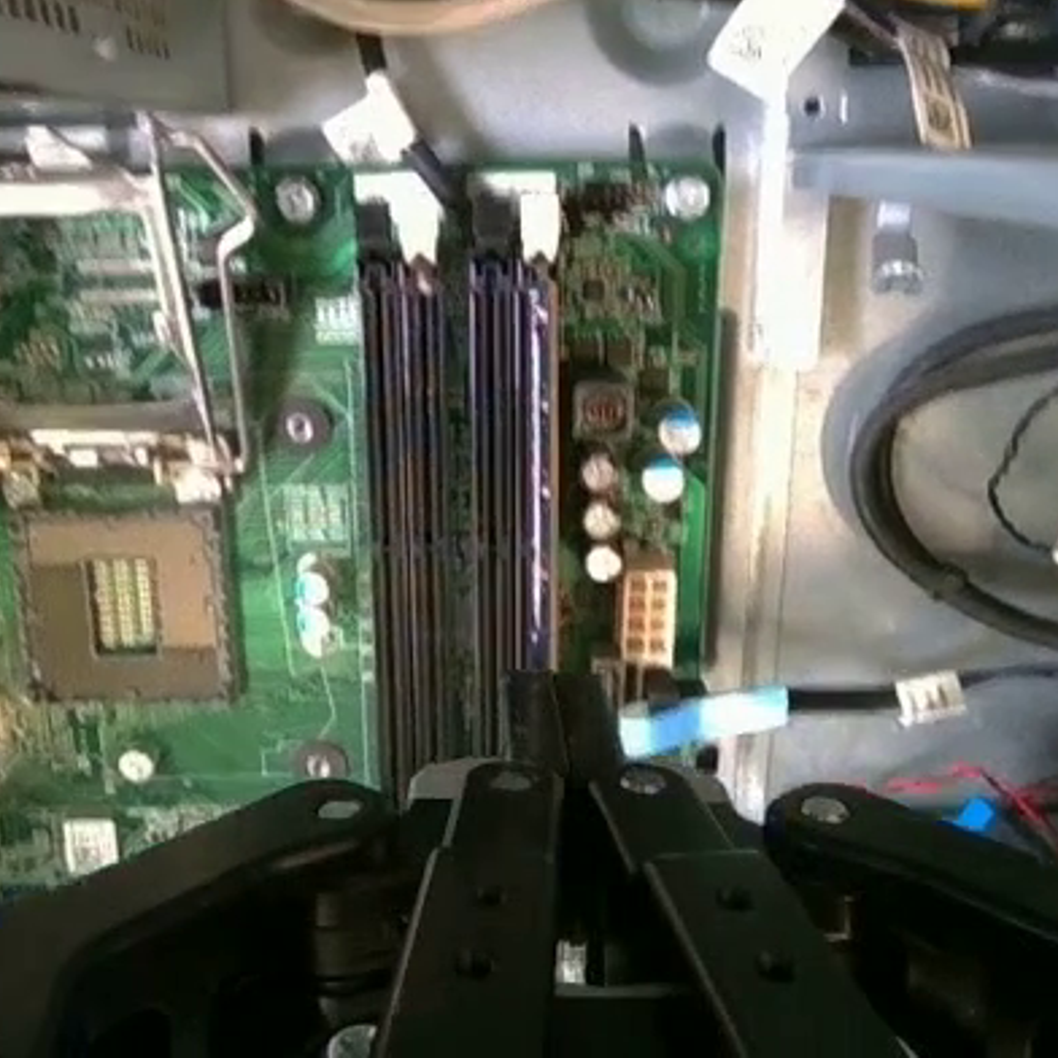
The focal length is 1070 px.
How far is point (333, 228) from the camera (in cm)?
19.7
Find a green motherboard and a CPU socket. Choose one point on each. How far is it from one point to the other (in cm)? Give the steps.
Green motherboard: at (306, 654), depth: about 22.0 cm
CPU socket: at (117, 603), depth: about 21.6 cm
Difference in the image plane: about 3.9 cm
Depth difference = 22.0 - 21.6 = 0.4 cm
Straight-line distance = sqrt(difference in the image plane^2 + depth difference^2) = sqrt(3.9^2 + 0.4^2) = 3.9 cm
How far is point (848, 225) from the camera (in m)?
0.21
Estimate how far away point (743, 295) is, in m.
0.21
